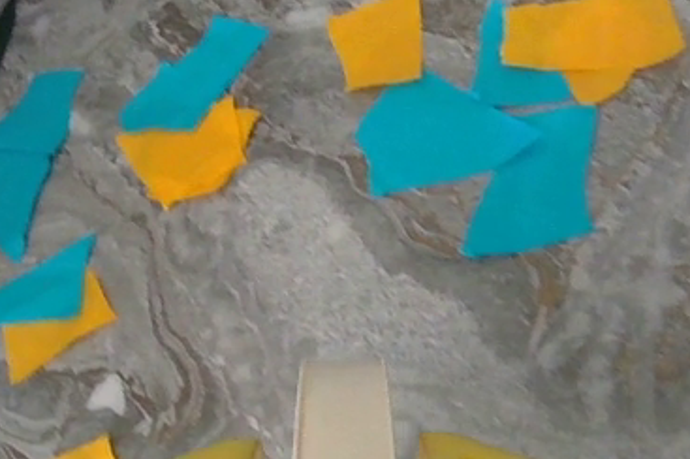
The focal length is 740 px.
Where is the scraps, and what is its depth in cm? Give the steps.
Pixel: (380, 38)
Edge pixels: (338, 58), (421, 28)
Size in pixels = sqrt((421 - 338)**2 + (58 - 28)**2) = 88 px
Real size ~ 4.5 cm
Depth = focal length * real size / size in pixels = 740 * 4.5 / 88 = 37.8 cm
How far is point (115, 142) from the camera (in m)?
0.417
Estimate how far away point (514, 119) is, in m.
0.319
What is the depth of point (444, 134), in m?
0.330
